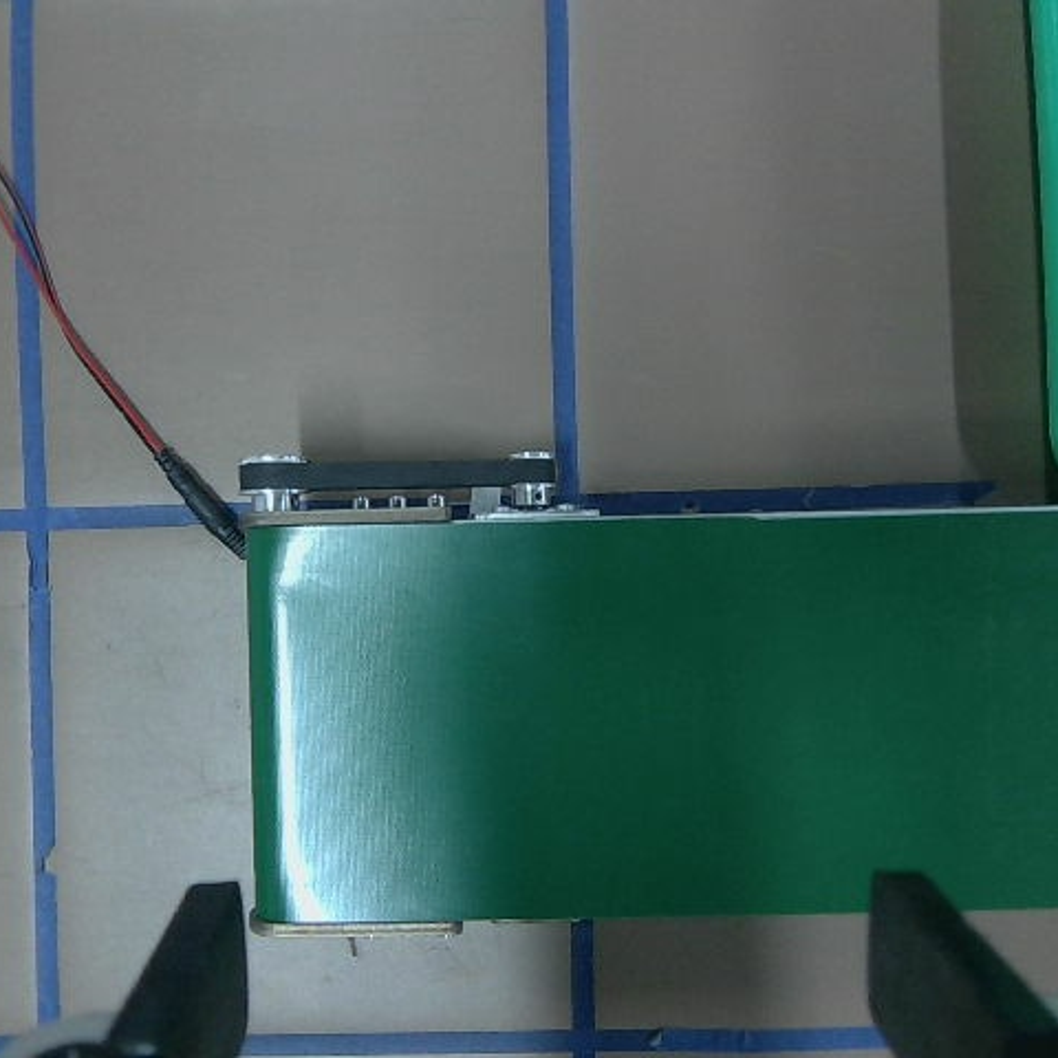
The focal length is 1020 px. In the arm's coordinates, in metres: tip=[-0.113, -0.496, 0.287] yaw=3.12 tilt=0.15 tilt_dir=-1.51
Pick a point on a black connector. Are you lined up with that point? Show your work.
Black connector: pixel (206, 505)
Where the gripper would land: (516, 707)
Error right in the image ~ -0.134 m
Error up in the image ~ 0.082 m
Image right, in the arm's axes = (cos(yaw), sin(yaw)) = (cos(3.12), sin(3.12)) = (-1.000, 0.022)
Image up, in the arm's axes = (-sin(yaw), cos(yaw)) = (-0.022, -1.000)
Move = error right * image right + error up * image up = -0.134 * (-1.000, 0.022) + 0.082 * (-0.022, -1.000) = (0.132, -0.085) m
New position = tip + move = (-0.113, -0.496) + (0.132, -0.085) = (0.019, -0.581) m
Distance to move = sqrt(0.132**2 + (-0.085)**2) = 0.157 m
Lined up (within 0.02 m)? 0.157 >= 0.02, so no
